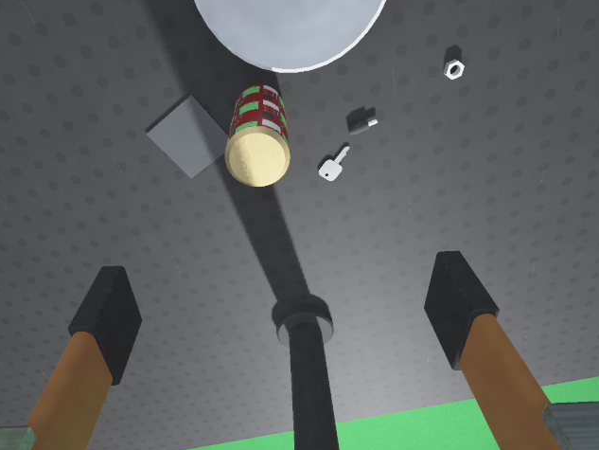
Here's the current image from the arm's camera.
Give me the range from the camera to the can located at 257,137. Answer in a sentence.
From the lens, the can located at 257,137 is about 297 millimeters away.
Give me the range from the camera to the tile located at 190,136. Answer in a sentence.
From the lens, the tile located at 190,136 is about 427 millimeters away.
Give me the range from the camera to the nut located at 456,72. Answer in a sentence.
From the lens, the nut located at 456,72 is about 410 millimeters away.
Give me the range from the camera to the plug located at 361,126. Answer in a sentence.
From the lens, the plug located at 361,126 is about 427 millimeters away.
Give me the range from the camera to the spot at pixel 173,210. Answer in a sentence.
From the lens, the spot at pixel 173,210 is about 482 millimeters away.
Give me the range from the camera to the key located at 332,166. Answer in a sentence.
From the lens, the key located at 332,166 is about 460 millimeters away.
